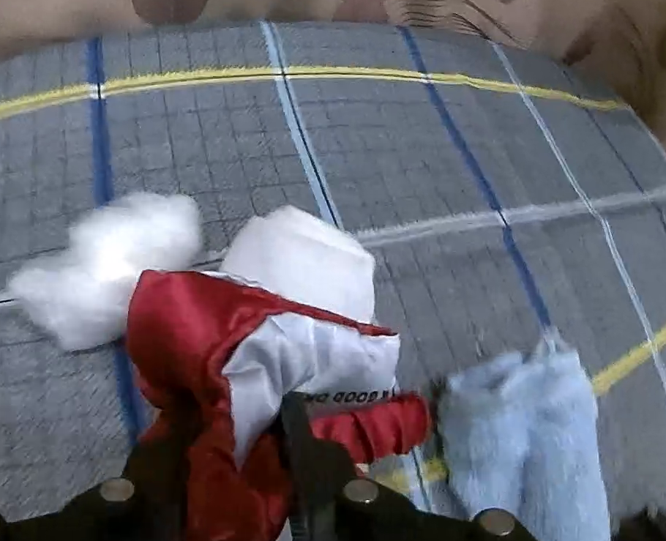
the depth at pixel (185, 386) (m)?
about 0.106 m
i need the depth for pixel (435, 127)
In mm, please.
about 260 mm
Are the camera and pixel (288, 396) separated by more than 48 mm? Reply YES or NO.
YES
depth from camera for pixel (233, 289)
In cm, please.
about 11.7 cm
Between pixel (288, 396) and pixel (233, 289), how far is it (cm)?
about 3.2 cm
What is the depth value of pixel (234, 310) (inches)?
about 4.4 in
